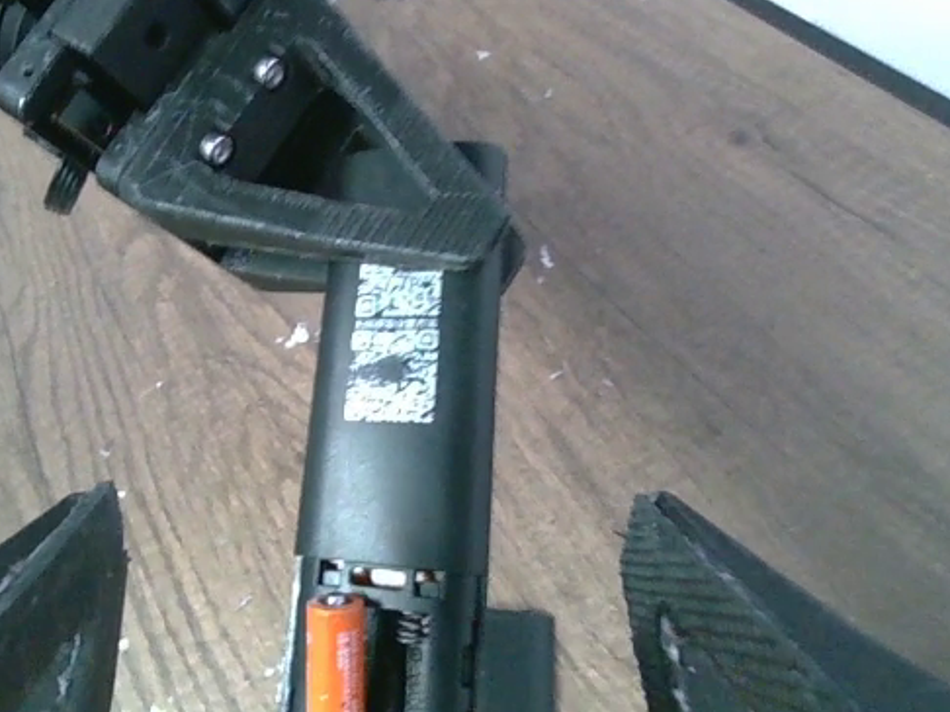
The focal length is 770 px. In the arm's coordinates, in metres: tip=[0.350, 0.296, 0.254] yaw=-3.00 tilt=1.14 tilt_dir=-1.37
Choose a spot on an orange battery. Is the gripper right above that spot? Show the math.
Orange battery: at (337, 615)
Going straight down, the gripper lands at: (435, 645)
Offset right in the image ≈ -0.017 m
Offset up in the image ≈ 0.003 m
Image right, in the arm's axes = (cos(yaw), sin(yaw)) = (cos(-3.00), sin(-3.00)) = (-0.990, -0.141)
Image up, in the arm's axes = (-sin(yaw), cos(yaw)) = (0.141, -0.990)
Move = offset right × image right + offset up × image up = -0.017 × (-0.990, -0.141) + 0.003 × (0.141, -0.990) = (0.017, -0.001) m
New position = tip + move = (0.350, 0.296) + (0.017, -0.001) = (0.367, 0.295) m
Distance to move = √(0.017² + (-0.001)²) = 0.017 m
Lined up (within 0.02 m)? 0.017 < 0.02, so yes
